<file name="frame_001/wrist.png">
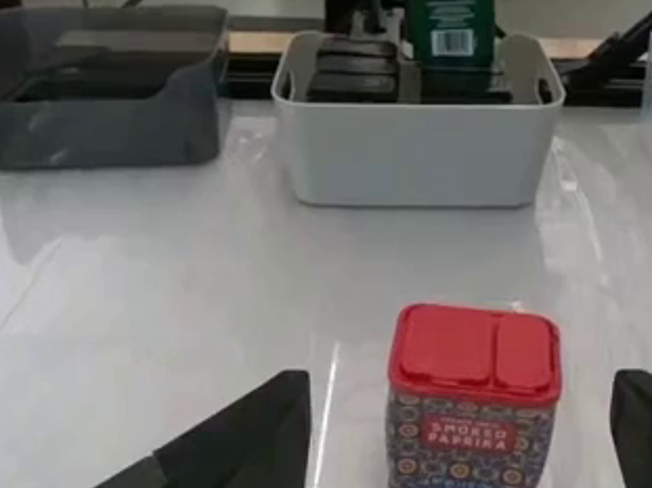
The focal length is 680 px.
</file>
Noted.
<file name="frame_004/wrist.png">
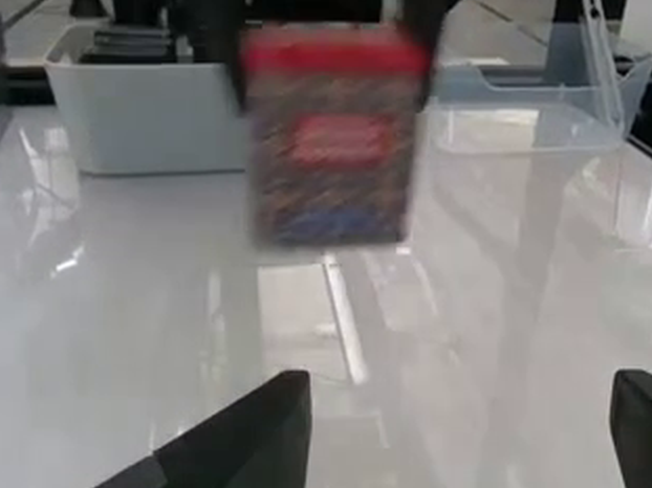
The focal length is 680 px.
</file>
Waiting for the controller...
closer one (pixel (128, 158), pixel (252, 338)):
Pixel (252, 338)
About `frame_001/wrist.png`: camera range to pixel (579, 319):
38.0 cm
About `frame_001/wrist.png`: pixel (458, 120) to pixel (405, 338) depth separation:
17.1 cm
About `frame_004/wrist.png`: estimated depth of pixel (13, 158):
54.1 cm
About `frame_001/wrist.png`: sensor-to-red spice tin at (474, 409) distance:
24.4 cm
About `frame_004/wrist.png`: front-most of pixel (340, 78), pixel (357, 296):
Pixel (340, 78)
